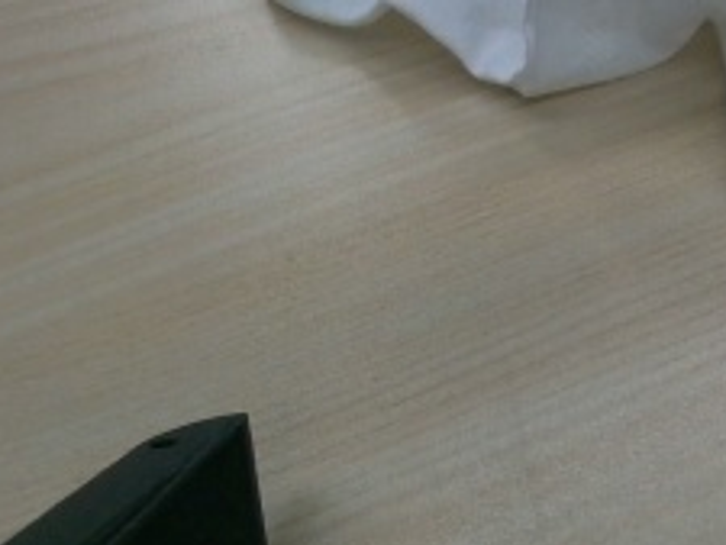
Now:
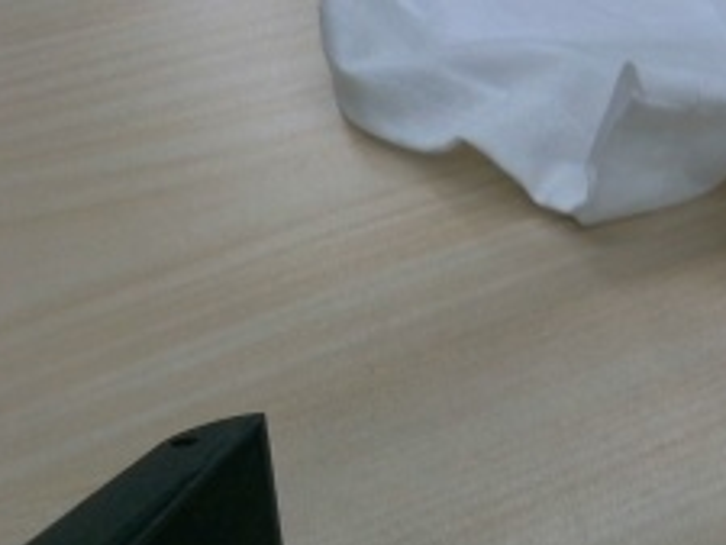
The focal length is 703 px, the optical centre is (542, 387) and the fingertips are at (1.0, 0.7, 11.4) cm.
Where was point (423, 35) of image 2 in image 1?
out of view
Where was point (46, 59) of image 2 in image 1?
out of view
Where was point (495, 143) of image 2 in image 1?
[426, 10]
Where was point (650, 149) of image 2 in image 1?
[593, 5]
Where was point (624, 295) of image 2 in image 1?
[572, 170]
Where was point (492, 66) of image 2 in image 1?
out of view
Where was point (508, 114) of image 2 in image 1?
out of view
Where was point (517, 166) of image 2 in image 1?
[451, 34]
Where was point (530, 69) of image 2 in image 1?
out of view
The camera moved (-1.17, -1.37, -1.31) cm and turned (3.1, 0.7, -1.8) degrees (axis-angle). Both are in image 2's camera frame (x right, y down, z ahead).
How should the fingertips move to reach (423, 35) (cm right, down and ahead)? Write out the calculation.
In image 1: out of view, so can't triangulate
Estimated depth ≈ 17.5 cm
Right of the camera = (x - centre x) · depth / focal length = (423 - 542) · 17.5 / 703 = -3.0 cm
Down from the camera = (y - centre y) · depth / focal length = (35 - 387) · 17.5 / 703 = -8.8 cm
From the fingertips = (right, down, depth) - fingertips = (-3.0, -8.8, 17.5) - (1.0, 0.7, 11.4) = (-4.0, -9.5, 6.1) cm
Between the fingers? no
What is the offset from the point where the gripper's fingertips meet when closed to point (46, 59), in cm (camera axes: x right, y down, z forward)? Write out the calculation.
In image 1: out of view, so can't triangulate
Estimated depth ≈ 17.8 cm
Right of the camera ≈ -12.7 cm
Down from the camera ≈ -8.4 cm
From the fingertips = (right, down, depth) - fingertips = (-12.7, -8.4, 17.8) - (1.0, 0.7, 11.4) = (-13.7, -9.1, 6.4) cm
Between the fingers? no
